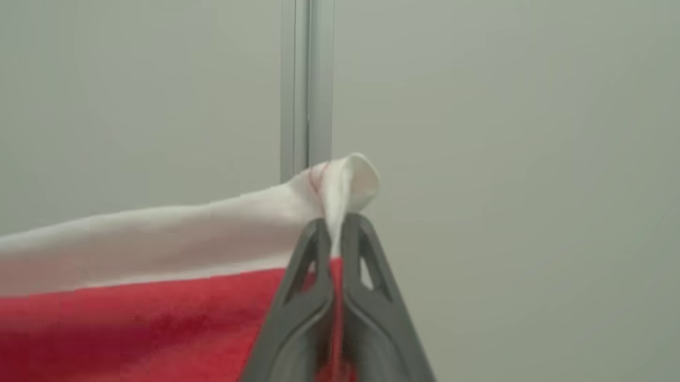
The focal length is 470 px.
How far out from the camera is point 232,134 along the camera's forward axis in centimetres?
66.6

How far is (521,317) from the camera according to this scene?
60.0 cm

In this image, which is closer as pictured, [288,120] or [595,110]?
[595,110]

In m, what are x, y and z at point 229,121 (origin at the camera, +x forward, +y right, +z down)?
(0.666, -0.160, -0.101)

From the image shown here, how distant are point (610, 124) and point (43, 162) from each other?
817mm

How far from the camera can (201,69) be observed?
670 mm

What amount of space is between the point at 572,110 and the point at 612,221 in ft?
0.471

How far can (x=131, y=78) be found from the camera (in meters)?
0.693

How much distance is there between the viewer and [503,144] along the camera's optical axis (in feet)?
1.948

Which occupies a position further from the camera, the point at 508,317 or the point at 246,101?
the point at 246,101

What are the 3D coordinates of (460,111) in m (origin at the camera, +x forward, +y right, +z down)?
(0.602, 0.153, -0.102)

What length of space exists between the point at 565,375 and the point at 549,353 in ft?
0.113

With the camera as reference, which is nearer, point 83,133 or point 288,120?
point 288,120

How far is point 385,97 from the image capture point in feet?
2.032

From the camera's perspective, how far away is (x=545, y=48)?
0.578 metres

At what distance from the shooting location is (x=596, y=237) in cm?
57.8

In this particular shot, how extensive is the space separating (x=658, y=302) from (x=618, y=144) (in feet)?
0.649

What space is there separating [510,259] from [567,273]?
6.9cm

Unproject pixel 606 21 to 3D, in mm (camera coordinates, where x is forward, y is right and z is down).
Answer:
(563, 321, -205)

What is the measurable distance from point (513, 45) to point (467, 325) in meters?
0.363

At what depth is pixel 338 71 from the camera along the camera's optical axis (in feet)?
2.067
